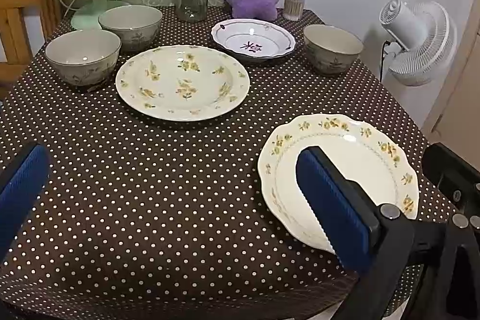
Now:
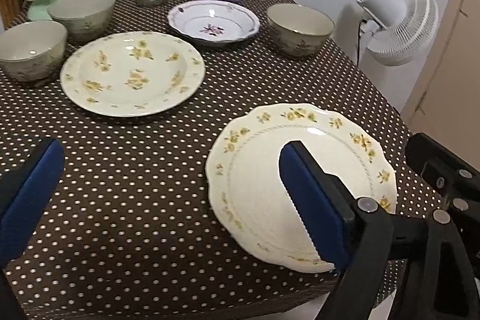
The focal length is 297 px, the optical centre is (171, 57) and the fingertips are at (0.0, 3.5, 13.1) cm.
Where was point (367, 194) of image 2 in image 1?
[391, 198]
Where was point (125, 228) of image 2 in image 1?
[182, 221]
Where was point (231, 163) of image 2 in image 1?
[277, 164]
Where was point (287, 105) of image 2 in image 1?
[324, 115]
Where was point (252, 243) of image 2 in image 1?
[299, 231]
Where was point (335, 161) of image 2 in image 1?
[364, 167]
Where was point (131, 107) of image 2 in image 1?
[186, 112]
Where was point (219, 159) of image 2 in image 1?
[267, 160]
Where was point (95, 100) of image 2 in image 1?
[151, 105]
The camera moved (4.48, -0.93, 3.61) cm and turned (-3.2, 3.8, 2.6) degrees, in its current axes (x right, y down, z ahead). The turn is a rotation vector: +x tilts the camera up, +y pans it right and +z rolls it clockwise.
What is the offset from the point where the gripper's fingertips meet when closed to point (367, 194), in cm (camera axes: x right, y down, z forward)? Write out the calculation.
Match in image 1: (391, 198)
Lens distortion: too large to triangulate
Estimated depth: about 24.4 cm
Right of the camera: about 21.3 cm
Down from the camera: about 14.8 cm
Offset = (right, down, depth) - fingertips = (21.3, 14.8, 24.4) - (0.0, 3.5, 13.1) = (21.3, 11.3, 11.3) cm
Is that point where the fingertips would close? no
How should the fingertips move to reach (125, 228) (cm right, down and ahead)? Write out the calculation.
Match in image 1: (182, 221)
Lens distortion: too large to triangulate
Estimated depth: about 24.8 cm
Right of the camera: about -4.4 cm
Down from the camera: about 16.3 cm
Offset = (right, down, depth) - fingertips = (-4.4, 16.3, 24.8) - (0.0, 3.5, 13.1) = (-4.4, 12.8, 11.7) cm
Is that point where the fingertips would close? no
